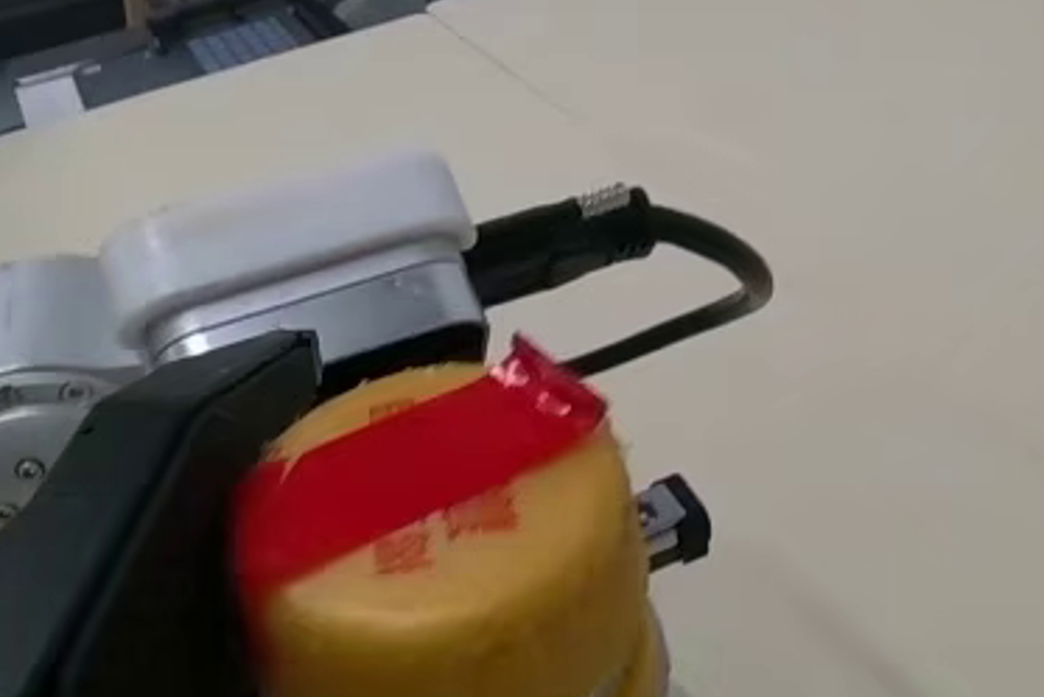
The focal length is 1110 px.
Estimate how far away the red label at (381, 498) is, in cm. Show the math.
True size ~ 2.9 cm
Opposite edges: (236, 570), (595, 394)
Size in the image = sqrt((595 - 236)**2 + (570 - 394)**2) = 400 px
Depth = focal length * true size / size in the image = 1110 * 2.9 / 400 = 8.0 cm
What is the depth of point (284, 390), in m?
0.092
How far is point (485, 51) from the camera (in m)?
0.697
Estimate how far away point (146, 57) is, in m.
1.095
